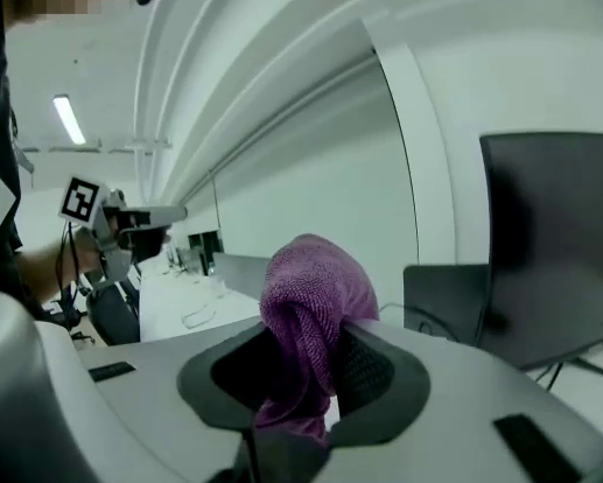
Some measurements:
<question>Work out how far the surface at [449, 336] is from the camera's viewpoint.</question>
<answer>about 338 mm</answer>
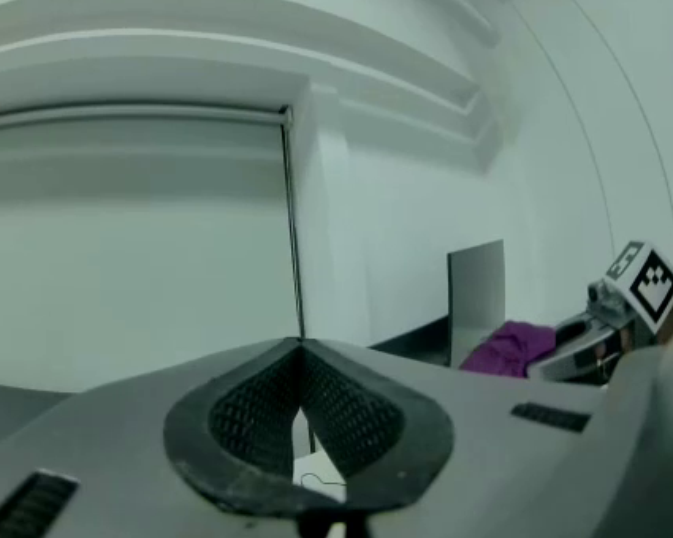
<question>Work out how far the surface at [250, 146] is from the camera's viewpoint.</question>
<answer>about 694 mm</answer>
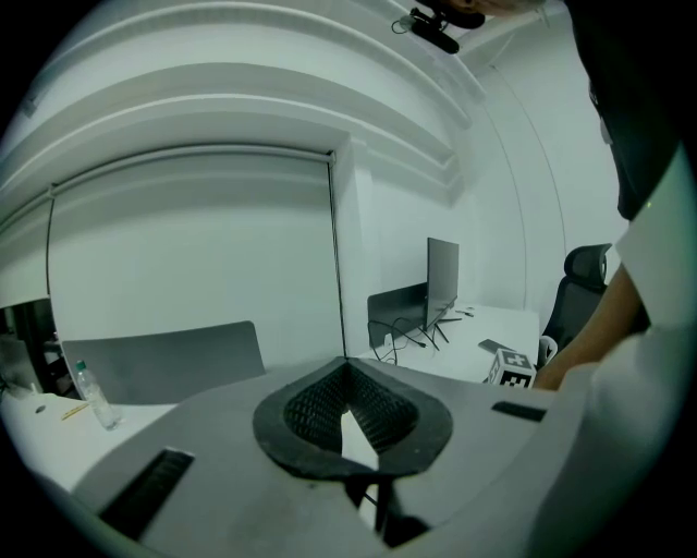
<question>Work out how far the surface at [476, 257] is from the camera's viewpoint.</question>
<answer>about 1119 mm</answer>
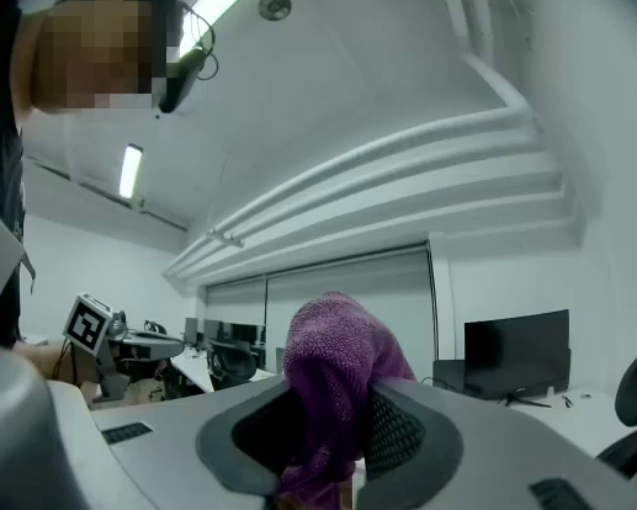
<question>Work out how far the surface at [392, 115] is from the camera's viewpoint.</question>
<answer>about 1417 mm</answer>
